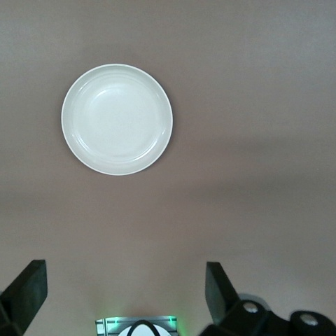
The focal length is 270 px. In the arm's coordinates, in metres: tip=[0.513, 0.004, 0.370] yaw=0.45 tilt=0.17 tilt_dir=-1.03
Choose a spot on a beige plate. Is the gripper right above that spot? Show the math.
Beige plate: at (118, 119)
Where the gripper would land: (135, 147)
Offset right in the image ≈ -0.031 m
Offset up in the image ≈ 0.053 m
Image right, in the arm's axes = (cos(yaw), sin(yaw)) = (cos(0.45), sin(0.45)) = (0.900, 0.435)
Image up, in the arm's axes = (-sin(yaw), cos(yaw)) = (-0.435, 0.900)
Move = offset right × image right + offset up × image up = -0.031 × (0.900, 0.435) + 0.053 × (-0.435, 0.900) = (-0.051, 0.034) m
New position = tip + move = (0.513, 0.004) + (-0.051, 0.034) = (0.462, 0.038) m
Length of the move = √((-0.051)² + 0.034²) = 0.061 m
Lined up (within 0.02 m)? 0.061 ≥ 0.02, so no
